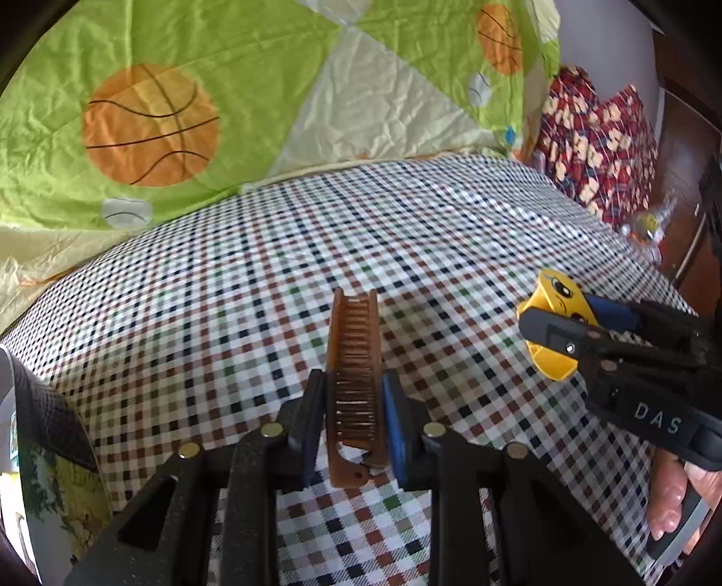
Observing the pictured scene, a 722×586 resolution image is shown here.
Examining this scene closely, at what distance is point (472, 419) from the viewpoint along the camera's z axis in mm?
124

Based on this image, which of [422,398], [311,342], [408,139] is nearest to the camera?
[422,398]

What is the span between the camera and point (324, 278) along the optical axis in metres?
0.198

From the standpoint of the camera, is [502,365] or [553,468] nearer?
[553,468]

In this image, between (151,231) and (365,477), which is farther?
(151,231)

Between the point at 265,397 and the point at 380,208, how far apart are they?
21.5cm

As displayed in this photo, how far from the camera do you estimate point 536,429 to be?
114 millimetres

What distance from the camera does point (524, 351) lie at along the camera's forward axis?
0.150m

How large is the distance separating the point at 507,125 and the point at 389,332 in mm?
497

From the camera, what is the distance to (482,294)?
18.5cm

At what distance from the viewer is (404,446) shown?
0.071 m

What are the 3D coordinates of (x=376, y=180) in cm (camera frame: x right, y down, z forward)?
(2.9, -16.0, 31.8)

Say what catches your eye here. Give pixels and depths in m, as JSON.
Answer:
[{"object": "checked cloth", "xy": [271, 289], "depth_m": 0.192}, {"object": "brown folding comb", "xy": [357, 374], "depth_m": 0.116}, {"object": "crumpled quilt", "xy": [226, 90], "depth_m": 0.196}]

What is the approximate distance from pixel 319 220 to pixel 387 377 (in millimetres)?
190

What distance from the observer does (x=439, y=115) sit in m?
0.331

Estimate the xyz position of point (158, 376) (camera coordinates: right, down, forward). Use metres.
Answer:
(-0.124, 0.043, 0.140)

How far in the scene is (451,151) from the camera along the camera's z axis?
0.385 meters

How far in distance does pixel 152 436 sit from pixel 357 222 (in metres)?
0.238
